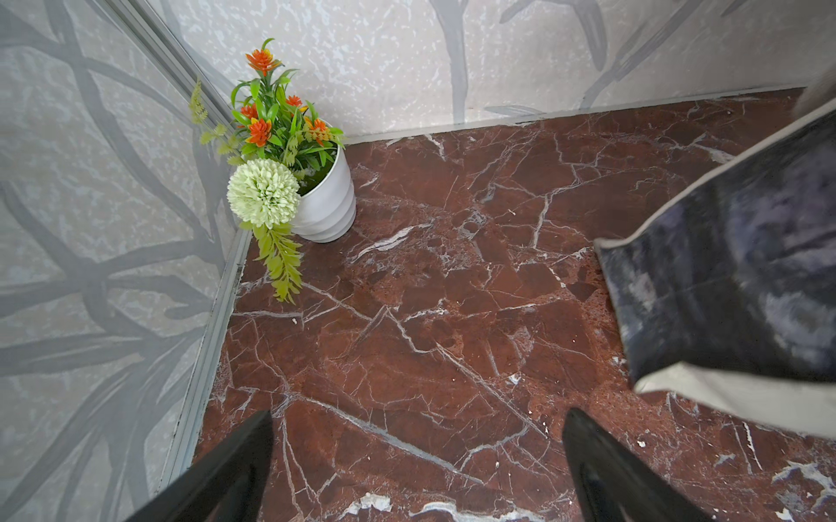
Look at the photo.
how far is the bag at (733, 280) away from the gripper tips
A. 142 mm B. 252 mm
B. 252 mm
